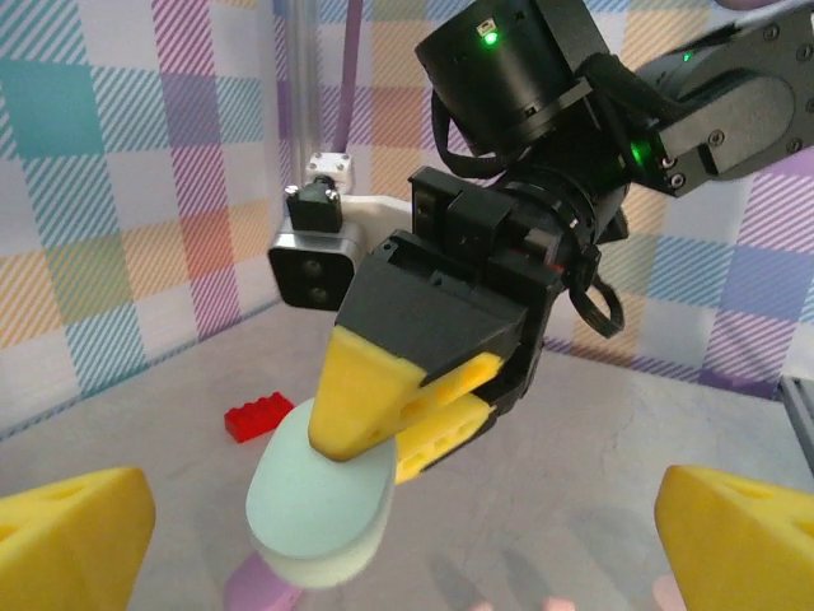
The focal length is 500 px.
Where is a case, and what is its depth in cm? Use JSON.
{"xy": [318, 509], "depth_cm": 14.0}
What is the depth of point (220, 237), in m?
0.728
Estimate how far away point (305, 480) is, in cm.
14.6
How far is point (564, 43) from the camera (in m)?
0.211
